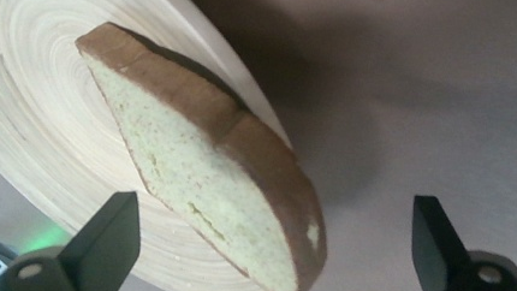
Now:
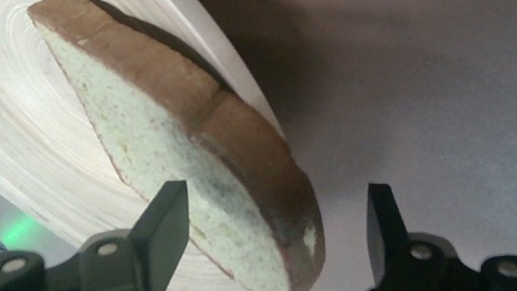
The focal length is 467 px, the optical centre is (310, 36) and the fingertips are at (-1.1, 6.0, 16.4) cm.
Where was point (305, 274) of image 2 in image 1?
[310, 266]
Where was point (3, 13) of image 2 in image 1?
[48, 43]
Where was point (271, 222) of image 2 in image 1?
[280, 218]
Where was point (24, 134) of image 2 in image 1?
[59, 150]
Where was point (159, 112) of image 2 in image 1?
[189, 128]
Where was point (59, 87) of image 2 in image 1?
[94, 107]
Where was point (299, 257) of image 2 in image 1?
[305, 250]
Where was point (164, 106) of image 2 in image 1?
[194, 122]
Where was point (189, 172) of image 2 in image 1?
[213, 179]
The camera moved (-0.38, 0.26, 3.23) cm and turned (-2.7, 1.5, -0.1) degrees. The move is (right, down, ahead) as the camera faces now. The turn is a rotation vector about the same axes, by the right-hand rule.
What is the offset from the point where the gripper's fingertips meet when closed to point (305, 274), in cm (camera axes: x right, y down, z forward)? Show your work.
Same point in image 1: (310, 266)
Lens distortion: small
Without the rotation = (310, 266) rotated by (2.7, -1.5, 0.1) degrees = (298, 239)
Shift in y = 239 − 274 = -35 px
Pixels from centre = 239 − 36 = 203 px
Depth = (focal length × move down − pixels from centre × move ahead) ÷ shift = (467 × 0.26 − 203 × 3.23) ÷ (-35) = (121.42 − 655.69) ÷ (-35) = -534.27 ÷ (-35) = 15.3 cm
Right of the camera = (x − centre x) × depth ÷ focal length = (305 − 310) × 15.3 ÷ 467 = -0.2 cm
Down from the camera = (y − centre y) × depth ÷ focal length = (274 − 36) × 15.3 ÷ 467 = 7.8 cm
From the fingertips = (right, down, depth) − fingertips = (-0.2, 7.8, 15.3) − (-1.1, 6.0, 16.4) = (0.9, 1.8, -1.1) cm
Between the fingers? maybe
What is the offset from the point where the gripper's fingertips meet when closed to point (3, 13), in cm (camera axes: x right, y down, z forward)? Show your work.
Same point in image 1: (48, 43)
Lens distortion: small
Without the rotation = (48, 43) rotated by (2.7, -1.5, 0.1) degrees = (32, 20)
Shift in x = 32 − 3 = 29 px
Pixels from centre = 32 − 310 = -278 px
Depth = (focal length × move right − pixels from centre × move ahead) ÷ shift = (467 × (-0.38) − (-278) × 3.23) ÷ 29 = (-177.46 − (-897.94)) ÷ 29 = 720.48 ÷ 29 = 24.8 cm
Right of the camera ≈ -16.5 cm
Down from the camera ≈ -1.2 cm
From the fingertips = (right, down, depth) − fingertips = (-16.5, -1.2, 24.8) − (-1.1, 6.0, 16.4) = (-15.4, -7.2, 8.4) cm
Between the fingers? no
